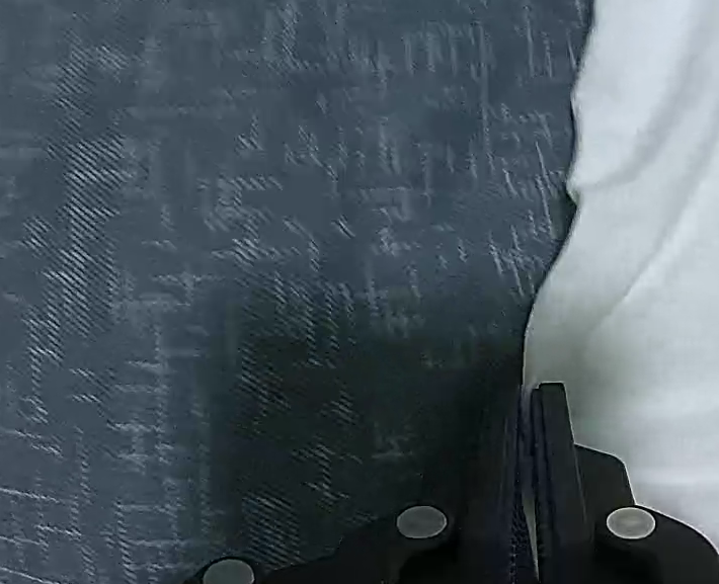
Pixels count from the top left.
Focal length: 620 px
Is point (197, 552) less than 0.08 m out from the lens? no
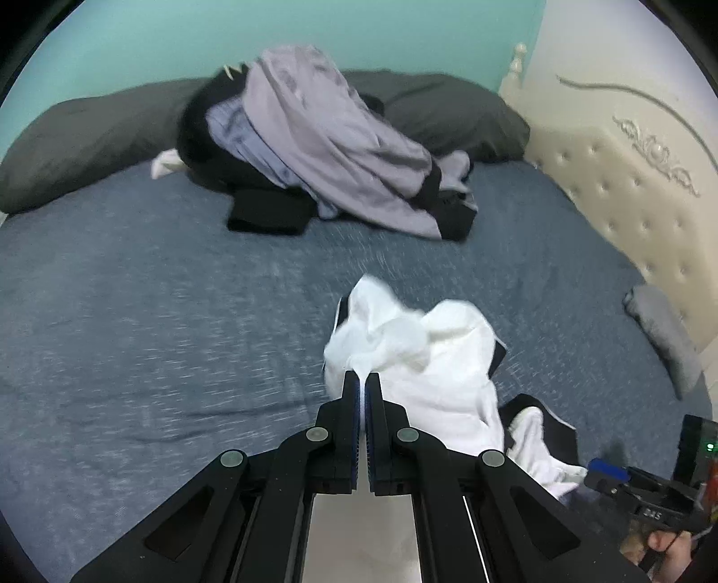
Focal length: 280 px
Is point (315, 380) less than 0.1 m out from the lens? no
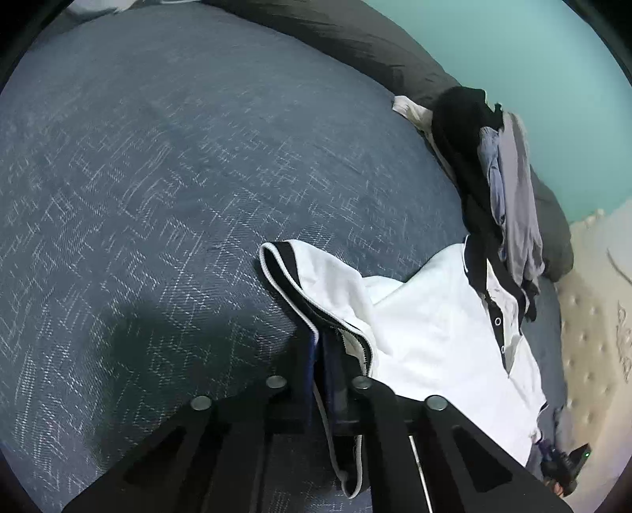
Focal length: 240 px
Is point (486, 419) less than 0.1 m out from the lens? no
